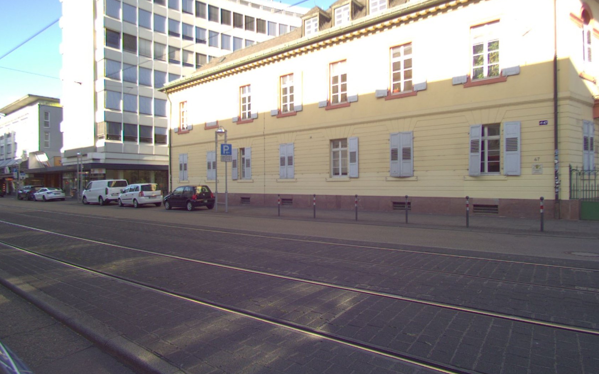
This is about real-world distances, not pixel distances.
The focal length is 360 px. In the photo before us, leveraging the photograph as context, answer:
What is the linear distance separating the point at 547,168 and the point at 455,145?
3.31m

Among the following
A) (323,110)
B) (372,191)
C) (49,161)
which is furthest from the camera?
(49,161)

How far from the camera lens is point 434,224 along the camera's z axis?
1272cm

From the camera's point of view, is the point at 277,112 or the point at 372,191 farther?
the point at 277,112

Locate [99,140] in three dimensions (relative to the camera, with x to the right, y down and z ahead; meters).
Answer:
(-21.70, -4.86, 37.94)

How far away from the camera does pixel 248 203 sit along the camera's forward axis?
76.3 feet

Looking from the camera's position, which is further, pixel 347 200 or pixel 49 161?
pixel 49 161

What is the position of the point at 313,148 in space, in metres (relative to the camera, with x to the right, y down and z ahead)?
(0.77, -2.08, 19.73)

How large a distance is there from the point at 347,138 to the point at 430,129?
13.6 ft

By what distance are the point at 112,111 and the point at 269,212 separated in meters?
27.5

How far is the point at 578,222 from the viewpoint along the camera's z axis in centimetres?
1207

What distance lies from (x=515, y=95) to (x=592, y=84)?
3208mm

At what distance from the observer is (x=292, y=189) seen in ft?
67.9

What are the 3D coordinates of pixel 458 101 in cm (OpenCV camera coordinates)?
(667, -351, 1507)

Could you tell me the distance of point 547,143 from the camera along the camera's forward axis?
13268 mm

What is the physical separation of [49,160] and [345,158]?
49028 mm

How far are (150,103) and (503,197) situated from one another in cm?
3767

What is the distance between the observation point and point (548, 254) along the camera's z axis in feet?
23.6

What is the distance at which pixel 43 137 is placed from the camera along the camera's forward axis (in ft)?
162

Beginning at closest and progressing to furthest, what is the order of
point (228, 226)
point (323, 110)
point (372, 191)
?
1. point (228, 226)
2. point (372, 191)
3. point (323, 110)

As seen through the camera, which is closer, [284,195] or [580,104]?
[580,104]

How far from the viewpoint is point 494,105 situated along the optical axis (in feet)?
46.6

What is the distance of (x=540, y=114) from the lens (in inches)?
527
